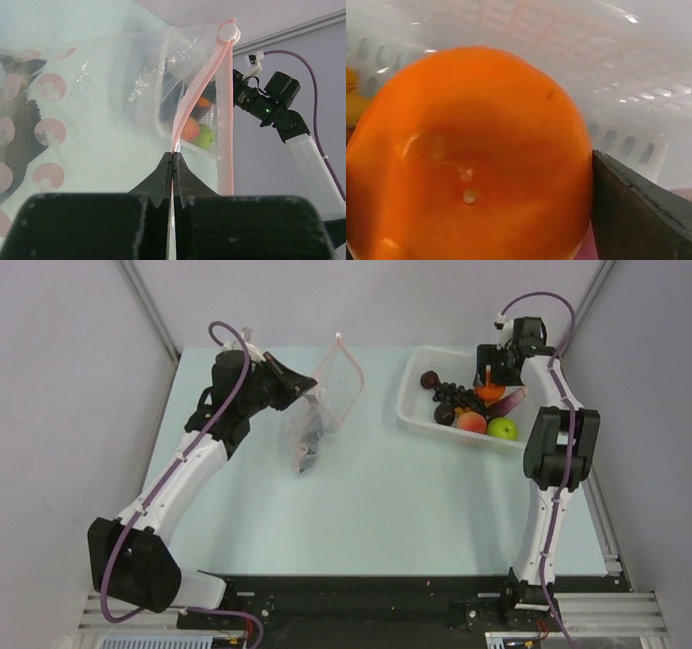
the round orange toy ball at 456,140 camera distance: 11 cm
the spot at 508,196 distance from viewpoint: 12 cm
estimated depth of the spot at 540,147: 12 cm
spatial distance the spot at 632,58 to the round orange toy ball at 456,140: 6 cm
